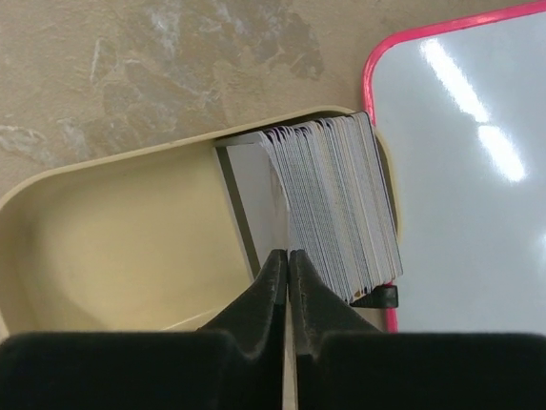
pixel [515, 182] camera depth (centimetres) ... 20.8
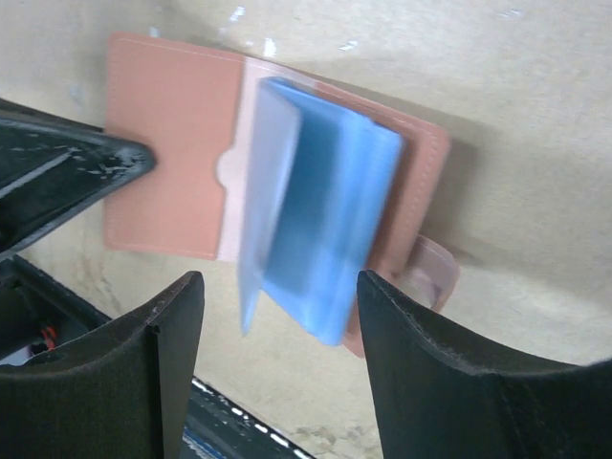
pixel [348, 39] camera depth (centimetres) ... 16.0
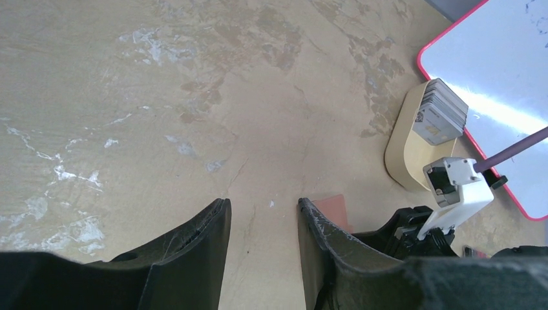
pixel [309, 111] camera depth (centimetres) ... 39.2
